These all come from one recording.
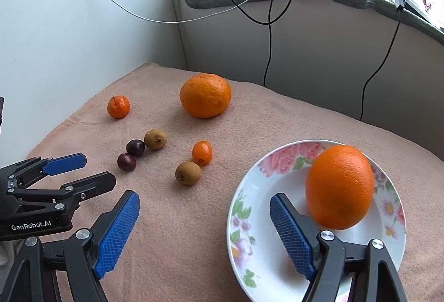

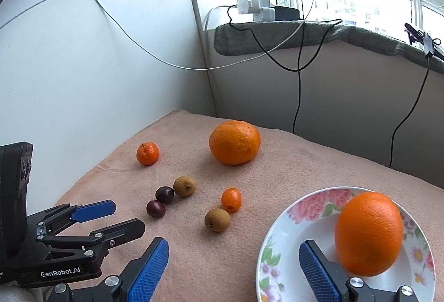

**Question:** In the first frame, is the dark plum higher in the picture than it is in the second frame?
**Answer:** yes

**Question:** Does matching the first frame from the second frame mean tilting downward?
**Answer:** yes

